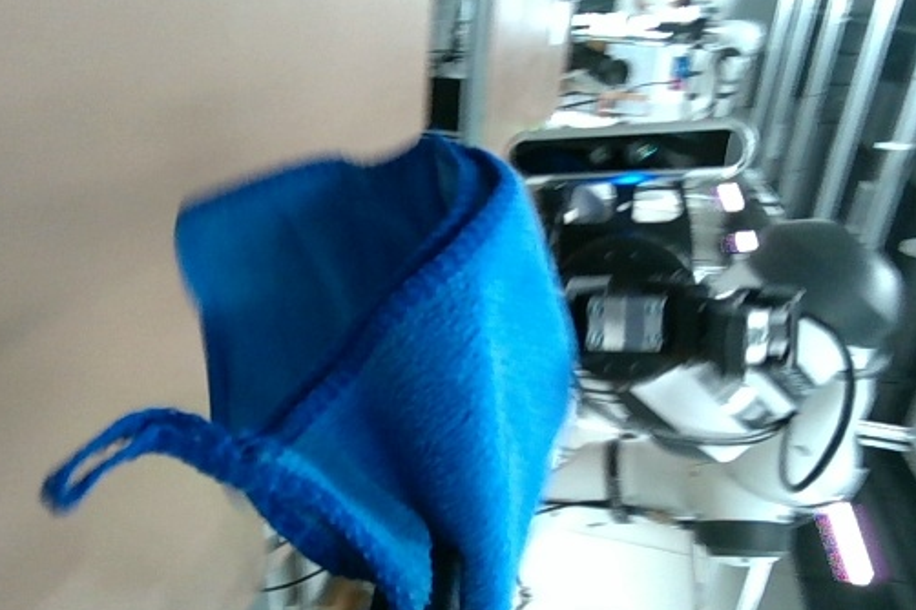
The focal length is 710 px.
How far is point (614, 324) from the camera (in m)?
0.29
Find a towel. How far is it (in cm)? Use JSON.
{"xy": [387, 327], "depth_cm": 13.2}
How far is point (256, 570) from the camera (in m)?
1.02
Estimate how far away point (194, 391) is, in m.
0.78
